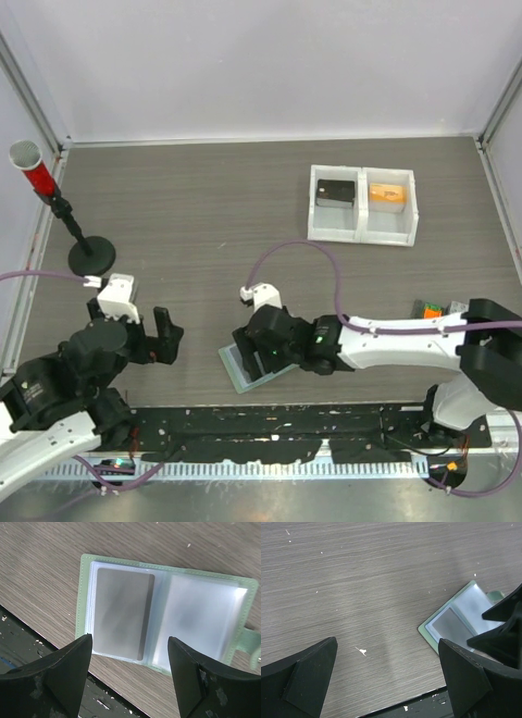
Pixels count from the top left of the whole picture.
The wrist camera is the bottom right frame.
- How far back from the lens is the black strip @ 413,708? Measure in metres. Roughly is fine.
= 0.30
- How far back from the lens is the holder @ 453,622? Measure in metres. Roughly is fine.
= 0.32
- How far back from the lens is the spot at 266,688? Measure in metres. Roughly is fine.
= 0.06
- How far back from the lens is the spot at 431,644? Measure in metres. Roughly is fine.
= 0.32
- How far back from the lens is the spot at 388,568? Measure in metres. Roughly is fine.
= 0.33
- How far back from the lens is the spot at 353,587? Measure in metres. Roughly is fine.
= 0.31
